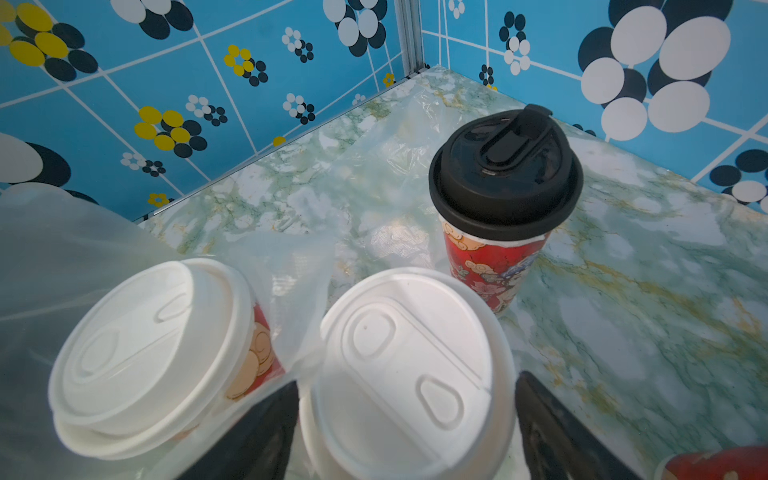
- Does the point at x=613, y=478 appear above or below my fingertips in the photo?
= below
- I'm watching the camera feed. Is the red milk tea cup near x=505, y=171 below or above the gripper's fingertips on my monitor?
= above
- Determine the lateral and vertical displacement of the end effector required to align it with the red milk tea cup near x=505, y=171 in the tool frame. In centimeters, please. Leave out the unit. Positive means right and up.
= [+5.8, +5.1]
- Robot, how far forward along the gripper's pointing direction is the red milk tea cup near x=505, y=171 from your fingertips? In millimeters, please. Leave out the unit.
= 87
